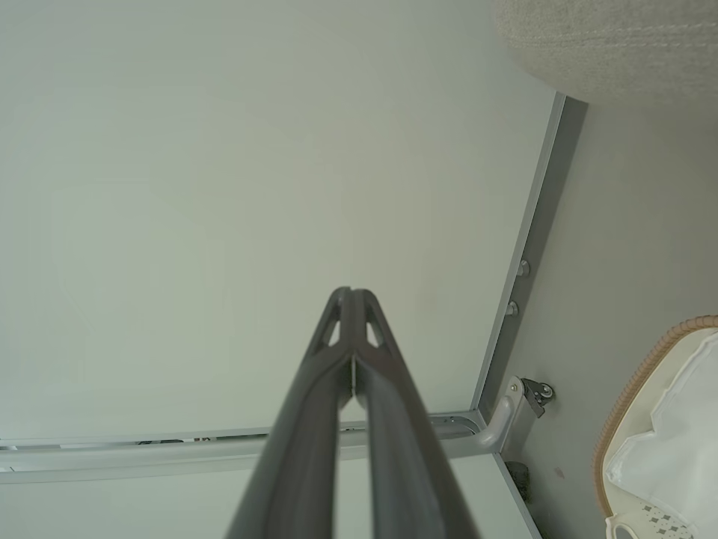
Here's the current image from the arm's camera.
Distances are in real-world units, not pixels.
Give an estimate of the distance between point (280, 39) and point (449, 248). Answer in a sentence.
The distance is about 0.455 m.
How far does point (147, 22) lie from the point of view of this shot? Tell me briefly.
About 0.480 m from the camera.
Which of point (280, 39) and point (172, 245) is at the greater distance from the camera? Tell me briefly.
Point (172, 245), by depth.
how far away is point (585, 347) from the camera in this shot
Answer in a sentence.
The depth is 0.658 m.
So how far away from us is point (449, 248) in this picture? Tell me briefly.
0.716 m.
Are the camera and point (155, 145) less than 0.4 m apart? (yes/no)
No
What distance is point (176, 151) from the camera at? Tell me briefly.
About 0.564 m from the camera.
